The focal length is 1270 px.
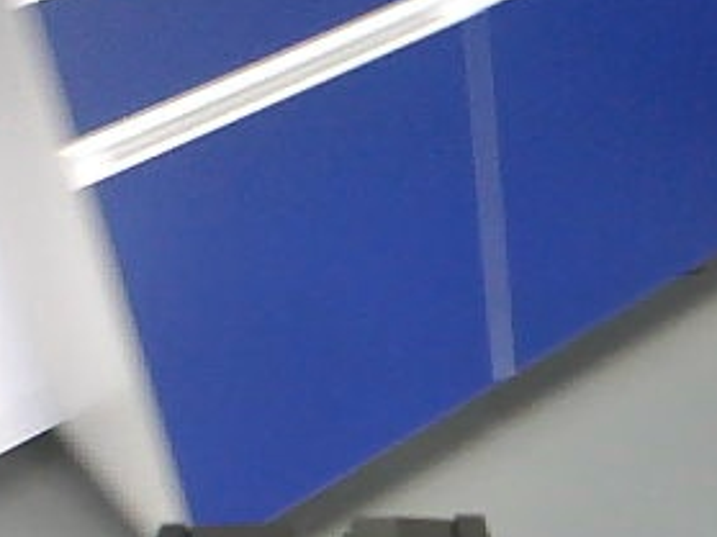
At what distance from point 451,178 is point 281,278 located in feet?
0.623

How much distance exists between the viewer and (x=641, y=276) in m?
1.400

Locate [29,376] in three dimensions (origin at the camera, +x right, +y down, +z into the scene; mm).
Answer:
(-363, 120, 1386)

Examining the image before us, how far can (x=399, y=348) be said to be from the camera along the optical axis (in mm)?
1215

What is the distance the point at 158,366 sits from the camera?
3.434ft

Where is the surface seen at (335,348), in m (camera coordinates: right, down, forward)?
(-0.021, 0.074, 1.163)

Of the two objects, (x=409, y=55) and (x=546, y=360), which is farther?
(x=546, y=360)

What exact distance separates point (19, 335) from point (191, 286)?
1.309 ft

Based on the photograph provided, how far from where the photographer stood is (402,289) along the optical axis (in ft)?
3.878

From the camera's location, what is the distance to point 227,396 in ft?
3.634

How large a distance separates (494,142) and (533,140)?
0.159 ft

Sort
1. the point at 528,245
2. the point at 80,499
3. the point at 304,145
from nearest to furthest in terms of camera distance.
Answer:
the point at 304,145
the point at 528,245
the point at 80,499

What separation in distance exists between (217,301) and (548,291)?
0.410 m

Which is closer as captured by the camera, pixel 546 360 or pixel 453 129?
pixel 453 129

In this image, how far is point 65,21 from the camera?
871mm

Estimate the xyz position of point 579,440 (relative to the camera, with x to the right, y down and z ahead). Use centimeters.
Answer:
(23.3, 18.3, 134.5)

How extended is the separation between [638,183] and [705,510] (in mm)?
337

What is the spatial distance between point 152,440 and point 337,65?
35.6 cm

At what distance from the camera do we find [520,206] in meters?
1.234

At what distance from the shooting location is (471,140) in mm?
1154

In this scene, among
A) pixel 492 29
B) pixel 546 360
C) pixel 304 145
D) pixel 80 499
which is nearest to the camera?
pixel 304 145

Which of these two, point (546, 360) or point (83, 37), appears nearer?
point (83, 37)

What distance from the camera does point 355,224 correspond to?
111.4cm
